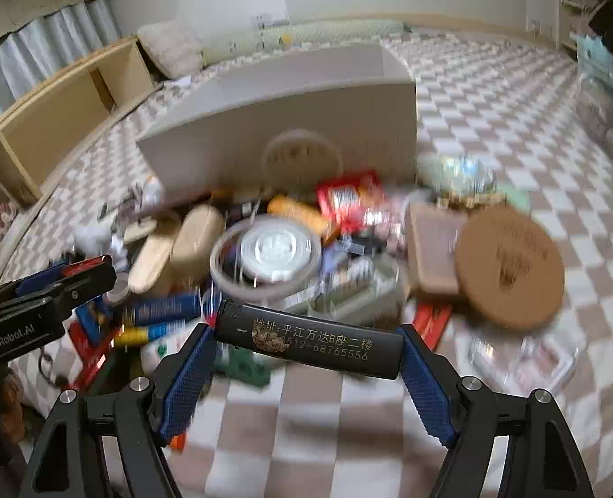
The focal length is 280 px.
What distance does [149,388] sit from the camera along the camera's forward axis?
6.6 cm

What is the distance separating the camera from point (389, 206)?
24.2 centimetres

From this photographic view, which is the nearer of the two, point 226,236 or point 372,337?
point 372,337

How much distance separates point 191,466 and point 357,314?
0.16 meters

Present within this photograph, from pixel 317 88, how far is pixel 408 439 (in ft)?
0.88

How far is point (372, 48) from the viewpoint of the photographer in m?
0.36

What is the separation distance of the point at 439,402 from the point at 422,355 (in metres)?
0.02

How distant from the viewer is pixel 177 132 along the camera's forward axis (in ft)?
0.82

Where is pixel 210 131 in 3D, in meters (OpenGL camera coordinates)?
(-0.097, 0.119, -0.249)

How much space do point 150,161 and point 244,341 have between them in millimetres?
279

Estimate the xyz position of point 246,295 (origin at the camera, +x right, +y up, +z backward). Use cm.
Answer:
(-4.1, -3.2, -18.2)

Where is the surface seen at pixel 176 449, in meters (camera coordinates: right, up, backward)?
(-0.093, -0.143, -0.143)

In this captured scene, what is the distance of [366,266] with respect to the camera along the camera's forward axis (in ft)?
0.59

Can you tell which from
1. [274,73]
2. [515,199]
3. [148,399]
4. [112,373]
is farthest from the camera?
[274,73]

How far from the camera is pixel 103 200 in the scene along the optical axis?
1.371 feet

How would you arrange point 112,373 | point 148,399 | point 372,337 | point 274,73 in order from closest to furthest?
point 148,399, point 372,337, point 112,373, point 274,73

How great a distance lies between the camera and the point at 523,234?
160mm

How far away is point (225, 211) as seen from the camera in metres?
0.28

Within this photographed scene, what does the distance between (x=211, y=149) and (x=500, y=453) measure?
13.99 inches

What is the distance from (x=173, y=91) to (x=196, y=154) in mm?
806

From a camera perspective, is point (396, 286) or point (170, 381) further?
point (396, 286)

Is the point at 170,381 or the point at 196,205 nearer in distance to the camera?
the point at 170,381

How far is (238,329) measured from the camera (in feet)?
0.35
